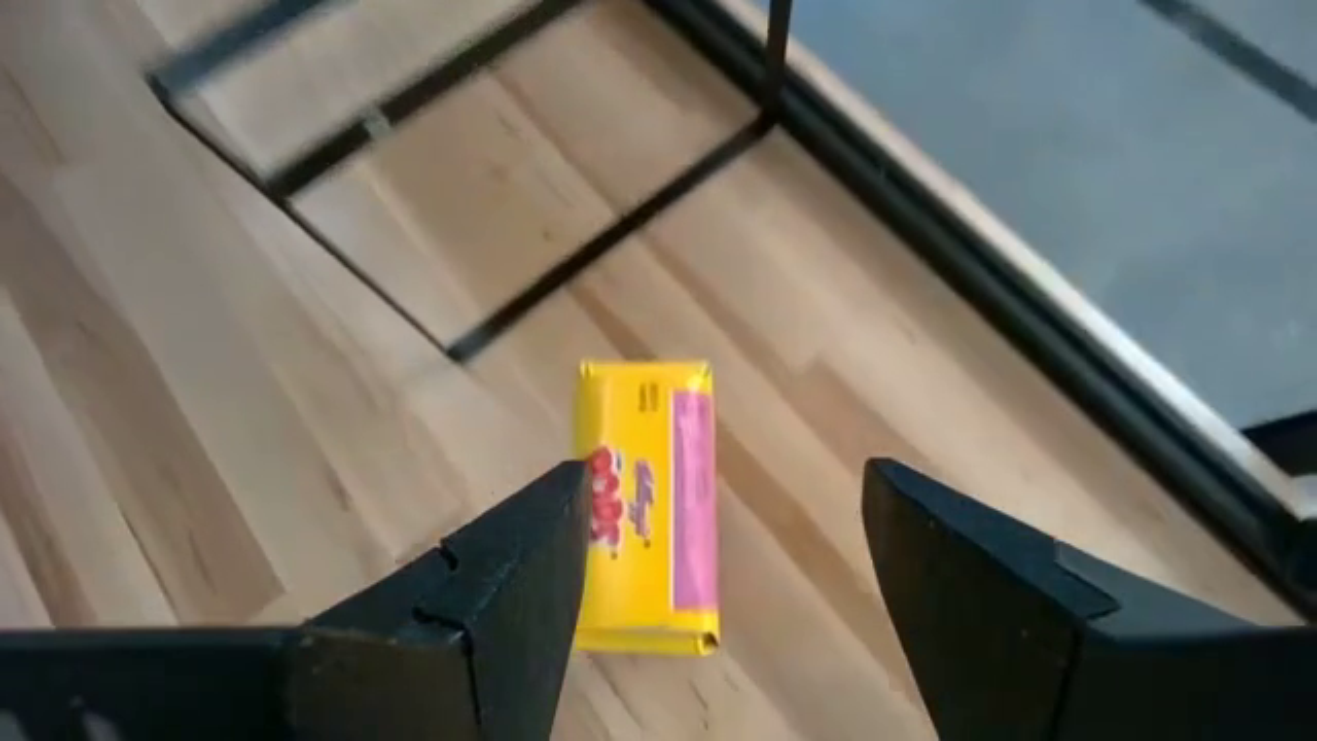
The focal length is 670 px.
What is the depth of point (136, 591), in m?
0.292
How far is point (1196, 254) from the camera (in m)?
1.211
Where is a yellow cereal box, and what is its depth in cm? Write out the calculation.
Position in the image: (643, 400)
Endpoints: (644, 362), (647, 650)
Span in pixels = √((647 − 644)² + (650 − 362)²) = 288 px
Actual span ≈ 7.2 cm
Depth = focal length × actual span ÷ span in pixels = 670 × 7.2 ÷ 288 = 16.8 cm
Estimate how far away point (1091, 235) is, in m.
1.231
